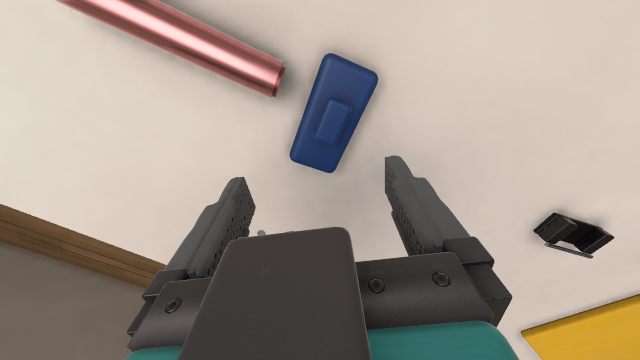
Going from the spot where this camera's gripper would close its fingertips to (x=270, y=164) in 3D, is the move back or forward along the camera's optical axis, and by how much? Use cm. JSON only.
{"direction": "forward", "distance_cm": 5.2}

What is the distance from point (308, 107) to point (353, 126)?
3.8cm

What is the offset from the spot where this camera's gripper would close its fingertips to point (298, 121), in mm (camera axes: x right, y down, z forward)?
(-15, -52, 31)

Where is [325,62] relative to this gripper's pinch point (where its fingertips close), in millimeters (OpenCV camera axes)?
(7, -83, -3)

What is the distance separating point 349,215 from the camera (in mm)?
245

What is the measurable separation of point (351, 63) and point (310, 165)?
0.085 metres

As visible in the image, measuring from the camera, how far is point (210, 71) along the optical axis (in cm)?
15.2

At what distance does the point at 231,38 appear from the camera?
0.143 meters

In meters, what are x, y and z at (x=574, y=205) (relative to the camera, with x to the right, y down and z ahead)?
(0.272, 0.027, 0.241)

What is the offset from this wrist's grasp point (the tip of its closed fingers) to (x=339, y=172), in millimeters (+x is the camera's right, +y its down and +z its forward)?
(21, -10, 58)

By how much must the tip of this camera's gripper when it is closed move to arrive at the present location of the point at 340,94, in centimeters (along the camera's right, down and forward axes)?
(1.8, -6.5, 0.7)

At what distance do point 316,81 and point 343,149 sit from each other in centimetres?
5.7

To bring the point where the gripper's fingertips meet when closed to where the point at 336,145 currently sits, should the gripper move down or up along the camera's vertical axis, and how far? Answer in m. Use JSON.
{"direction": "up", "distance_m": 0.031}

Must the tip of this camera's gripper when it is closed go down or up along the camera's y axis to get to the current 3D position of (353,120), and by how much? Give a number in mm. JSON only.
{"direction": "up", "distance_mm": 49}

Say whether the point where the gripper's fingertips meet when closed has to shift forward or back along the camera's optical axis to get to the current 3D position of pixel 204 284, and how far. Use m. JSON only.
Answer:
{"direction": "back", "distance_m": 0.085}

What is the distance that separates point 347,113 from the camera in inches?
6.46

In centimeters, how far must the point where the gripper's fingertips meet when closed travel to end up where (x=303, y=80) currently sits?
8.0

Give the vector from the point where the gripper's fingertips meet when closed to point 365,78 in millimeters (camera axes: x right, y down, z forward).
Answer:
(35, -74, 2)

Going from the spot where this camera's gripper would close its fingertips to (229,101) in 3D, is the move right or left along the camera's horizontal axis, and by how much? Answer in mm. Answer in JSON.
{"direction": "left", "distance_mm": 69}

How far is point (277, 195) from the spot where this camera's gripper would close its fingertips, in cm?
8.3
